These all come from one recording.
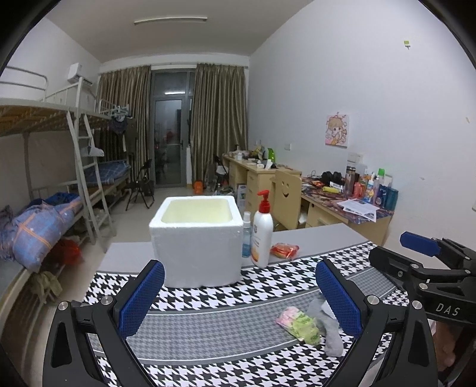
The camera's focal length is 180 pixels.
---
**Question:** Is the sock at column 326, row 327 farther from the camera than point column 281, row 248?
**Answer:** no

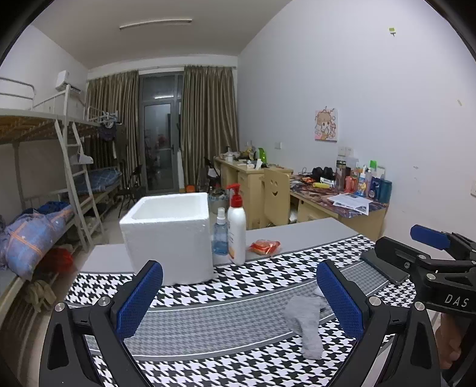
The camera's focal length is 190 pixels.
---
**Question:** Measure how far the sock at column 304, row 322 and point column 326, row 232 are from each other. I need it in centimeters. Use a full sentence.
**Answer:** A string stretched from the sock at column 304, row 322 to point column 326, row 232 would measure 43 cm.

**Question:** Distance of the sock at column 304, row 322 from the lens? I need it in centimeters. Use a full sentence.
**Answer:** Along the camera's viewing axis, the sock at column 304, row 322 is 23 cm out.

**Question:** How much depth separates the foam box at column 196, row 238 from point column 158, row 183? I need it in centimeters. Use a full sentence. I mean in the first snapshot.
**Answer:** Relative to the foam box at column 196, row 238, point column 158, row 183 is further back by 345 cm.

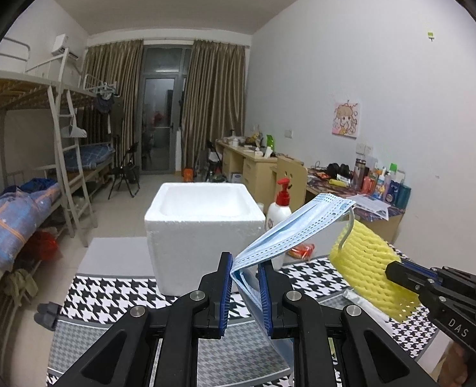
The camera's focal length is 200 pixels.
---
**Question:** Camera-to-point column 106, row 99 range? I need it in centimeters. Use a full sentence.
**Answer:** The scene depth at point column 106, row 99 is 207 cm.

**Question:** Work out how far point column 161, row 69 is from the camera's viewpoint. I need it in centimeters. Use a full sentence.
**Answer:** Point column 161, row 69 lies at roughly 310 cm from the camera.

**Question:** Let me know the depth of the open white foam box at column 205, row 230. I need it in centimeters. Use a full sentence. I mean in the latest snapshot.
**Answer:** The image puts the open white foam box at column 205, row 230 at a depth of 27 cm.

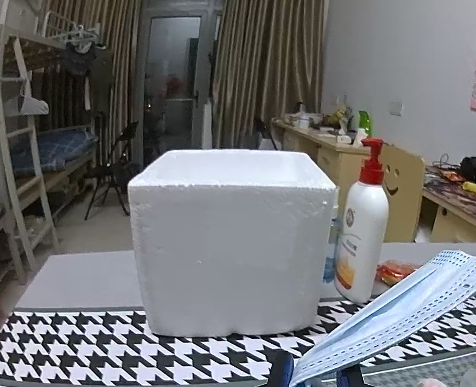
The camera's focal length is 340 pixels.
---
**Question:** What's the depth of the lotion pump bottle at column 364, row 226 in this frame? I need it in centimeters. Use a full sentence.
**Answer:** The depth of the lotion pump bottle at column 364, row 226 is 36 cm.

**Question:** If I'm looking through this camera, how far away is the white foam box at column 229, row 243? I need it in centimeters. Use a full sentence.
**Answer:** The white foam box at column 229, row 243 lies at roughly 29 cm from the camera.

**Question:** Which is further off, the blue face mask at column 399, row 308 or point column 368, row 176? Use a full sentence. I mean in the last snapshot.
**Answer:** Given the blue face mask at column 399, row 308 and point column 368, row 176, the farther one from the lens is point column 368, row 176.

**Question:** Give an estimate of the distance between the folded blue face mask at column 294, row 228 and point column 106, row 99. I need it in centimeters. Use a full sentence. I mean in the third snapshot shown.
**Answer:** Point column 106, row 99 lies at a distance from the folded blue face mask at column 294, row 228 of about 302 cm.

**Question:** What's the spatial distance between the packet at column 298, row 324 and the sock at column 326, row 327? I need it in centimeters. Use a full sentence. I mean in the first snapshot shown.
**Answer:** The vector from the packet at column 298, row 324 to the sock at column 326, row 327 has a length of 5 cm.

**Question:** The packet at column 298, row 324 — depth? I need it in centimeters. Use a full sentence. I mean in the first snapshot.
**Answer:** From where the picture was taken, the packet at column 298, row 324 is about 26 cm away.

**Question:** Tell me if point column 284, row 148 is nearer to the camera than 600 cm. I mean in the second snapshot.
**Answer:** yes

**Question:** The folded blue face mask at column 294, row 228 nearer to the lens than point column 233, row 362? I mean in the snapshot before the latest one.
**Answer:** yes

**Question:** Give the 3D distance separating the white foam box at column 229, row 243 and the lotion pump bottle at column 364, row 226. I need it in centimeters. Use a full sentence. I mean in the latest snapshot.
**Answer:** A string stretched from the white foam box at column 229, row 243 to the lotion pump bottle at column 364, row 226 would measure 16 cm.

